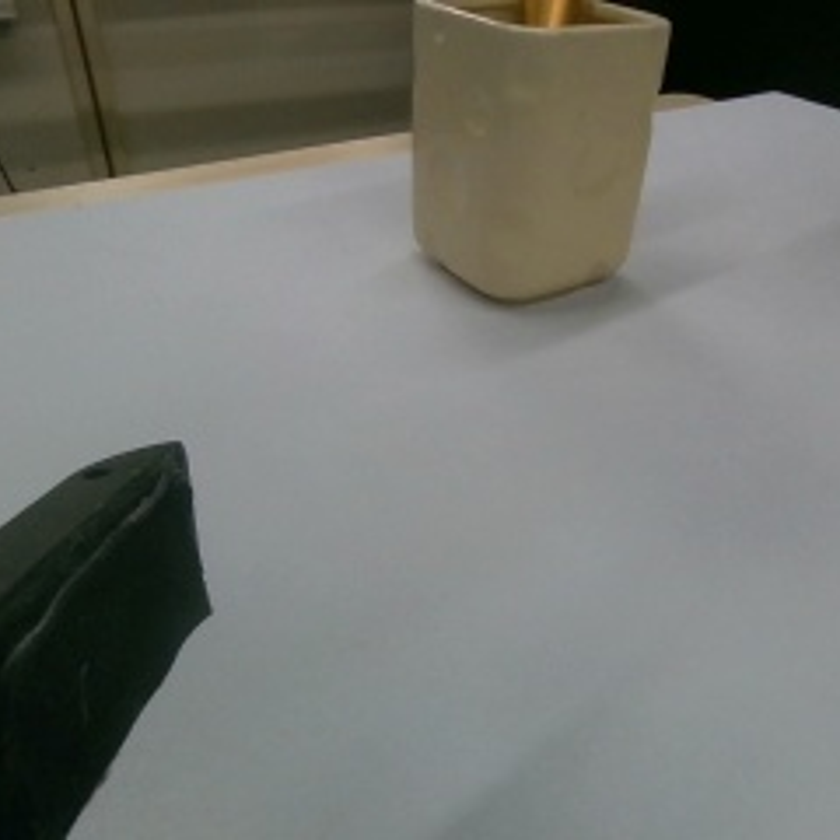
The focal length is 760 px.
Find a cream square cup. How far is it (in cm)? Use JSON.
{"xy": [533, 96], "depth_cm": 26.9}
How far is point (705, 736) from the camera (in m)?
0.168
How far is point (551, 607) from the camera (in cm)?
19.5
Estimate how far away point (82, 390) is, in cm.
25.9
